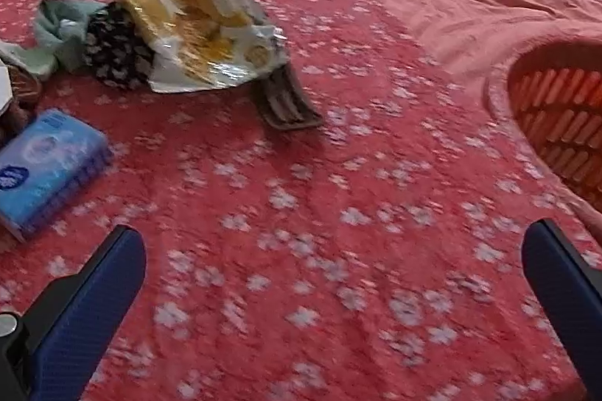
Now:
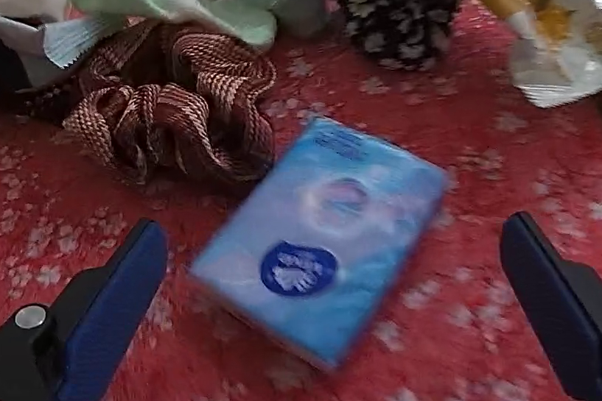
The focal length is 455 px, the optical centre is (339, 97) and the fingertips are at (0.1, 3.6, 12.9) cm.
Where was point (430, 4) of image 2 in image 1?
[135, 43]
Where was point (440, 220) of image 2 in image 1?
[109, 170]
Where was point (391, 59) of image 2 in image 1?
[110, 81]
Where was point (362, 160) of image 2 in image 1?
[60, 128]
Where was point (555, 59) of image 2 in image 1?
[196, 69]
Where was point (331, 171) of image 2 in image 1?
[44, 133]
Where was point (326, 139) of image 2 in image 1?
[48, 119]
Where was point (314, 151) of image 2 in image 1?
[40, 125]
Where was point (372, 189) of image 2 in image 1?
[59, 141]
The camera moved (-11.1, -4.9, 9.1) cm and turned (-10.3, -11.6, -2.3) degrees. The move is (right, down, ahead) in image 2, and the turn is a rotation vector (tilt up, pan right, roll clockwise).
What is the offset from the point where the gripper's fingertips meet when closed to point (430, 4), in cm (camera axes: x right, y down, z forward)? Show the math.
Match in image 1: (135, 43)
Lens distortion: too large to triangulate
Depth by eye: about 19.2 cm
Right of the camera: about 4.0 cm
Down from the camera: about -4.1 cm
From the fingertips = (right, down, depth) - fingertips = (4.0, -4.1, 19.2) - (0.1, 3.6, 12.9) = (3.9, -7.7, 6.3) cm
Would the fingertips close on that exact spot? no
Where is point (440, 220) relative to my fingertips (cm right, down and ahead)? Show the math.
Match in image 1: (109, 170)
Lens distortion: too large to triangulate
Depth by eye: about 15.0 cm
Right of the camera: about 3.5 cm
Down from the camera: about 4.2 cm
From the fingertips = (right, down, depth) - fingertips = (3.5, 4.2, 15.0) - (0.1, 3.6, 12.9) = (3.4, 0.6, 2.1) cm
Would the fingertips close on that exact spot? no
